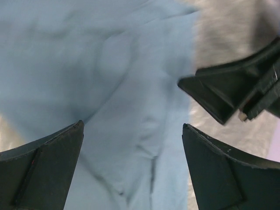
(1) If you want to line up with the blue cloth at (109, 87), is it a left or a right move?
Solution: left
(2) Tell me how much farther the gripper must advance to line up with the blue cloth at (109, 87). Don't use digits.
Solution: ninety-five millimetres
